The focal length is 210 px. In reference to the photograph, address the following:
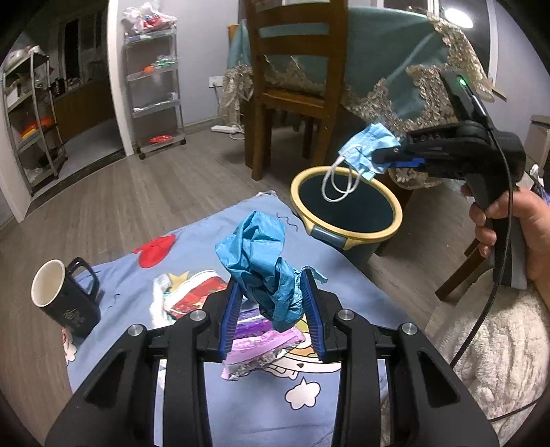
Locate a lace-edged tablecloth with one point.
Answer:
(395, 69)

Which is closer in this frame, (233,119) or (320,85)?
(320,85)

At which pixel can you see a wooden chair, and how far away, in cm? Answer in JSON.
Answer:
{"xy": [292, 79], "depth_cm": 60.7}

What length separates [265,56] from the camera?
0.59m

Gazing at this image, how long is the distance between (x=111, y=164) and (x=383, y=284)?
5.630 feet

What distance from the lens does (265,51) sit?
0.56 meters

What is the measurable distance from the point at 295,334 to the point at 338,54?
0.63 meters

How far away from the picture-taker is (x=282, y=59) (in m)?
0.56

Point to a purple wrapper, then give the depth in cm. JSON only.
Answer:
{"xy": [261, 344], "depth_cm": 22.7}

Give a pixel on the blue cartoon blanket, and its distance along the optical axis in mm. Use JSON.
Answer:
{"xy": [241, 406], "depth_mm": 184}

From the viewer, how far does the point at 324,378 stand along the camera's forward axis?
0.21 m

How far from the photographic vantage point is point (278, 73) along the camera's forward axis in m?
0.63

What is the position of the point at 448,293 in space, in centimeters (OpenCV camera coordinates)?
(57.3, 22.3, 48.7)

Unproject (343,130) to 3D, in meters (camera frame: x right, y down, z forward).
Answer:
(0.239, -0.316, 0.633)

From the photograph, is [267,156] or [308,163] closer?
[267,156]

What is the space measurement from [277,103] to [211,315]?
0.75 metres

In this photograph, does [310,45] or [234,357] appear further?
[310,45]

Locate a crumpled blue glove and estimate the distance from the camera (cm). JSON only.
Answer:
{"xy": [261, 265], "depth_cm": 9.9}

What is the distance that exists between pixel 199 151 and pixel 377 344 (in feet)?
4.39

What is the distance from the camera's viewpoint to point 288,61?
547mm

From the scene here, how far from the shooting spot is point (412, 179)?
1.469ft

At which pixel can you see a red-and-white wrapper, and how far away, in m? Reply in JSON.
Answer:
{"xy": [193, 296], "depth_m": 0.263}

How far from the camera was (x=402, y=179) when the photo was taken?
471mm
